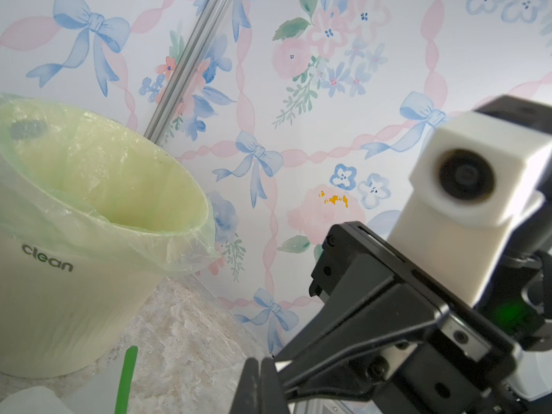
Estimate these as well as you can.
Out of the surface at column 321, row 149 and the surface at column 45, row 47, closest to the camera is the surface at column 45, row 47.
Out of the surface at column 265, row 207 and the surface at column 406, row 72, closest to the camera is the surface at column 406, row 72.
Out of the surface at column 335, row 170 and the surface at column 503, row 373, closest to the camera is the surface at column 503, row 373.
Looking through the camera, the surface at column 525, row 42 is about 21in away.
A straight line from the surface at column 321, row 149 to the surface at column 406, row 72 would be 9in long.
